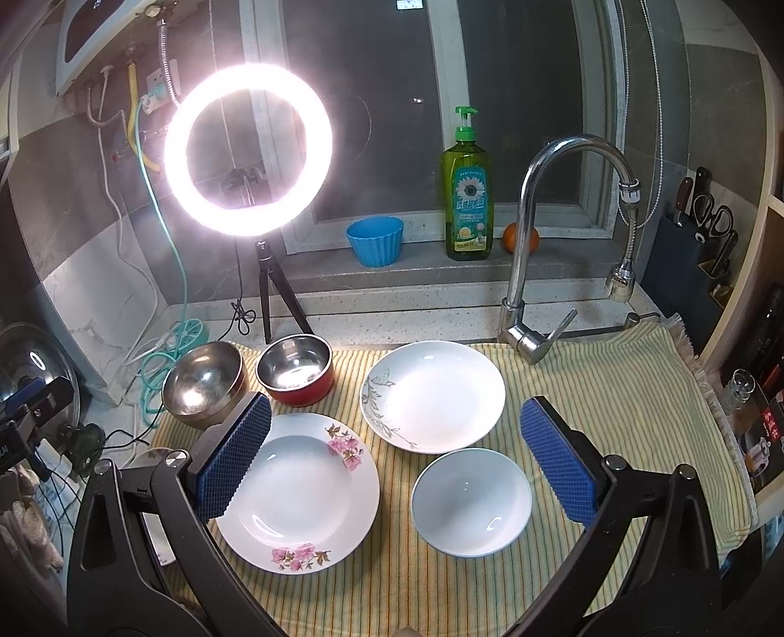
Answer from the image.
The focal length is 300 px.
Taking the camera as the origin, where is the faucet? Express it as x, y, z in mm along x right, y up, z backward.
(191, -50, -385)
